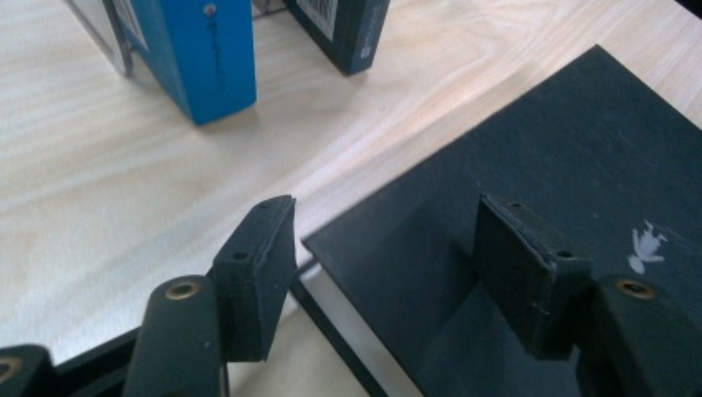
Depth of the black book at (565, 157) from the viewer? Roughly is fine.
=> 15 cm
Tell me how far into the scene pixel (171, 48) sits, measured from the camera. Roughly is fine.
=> 11 cm
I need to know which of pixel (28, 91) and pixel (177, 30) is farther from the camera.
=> pixel (28, 91)
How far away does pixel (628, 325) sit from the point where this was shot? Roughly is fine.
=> 5 cm
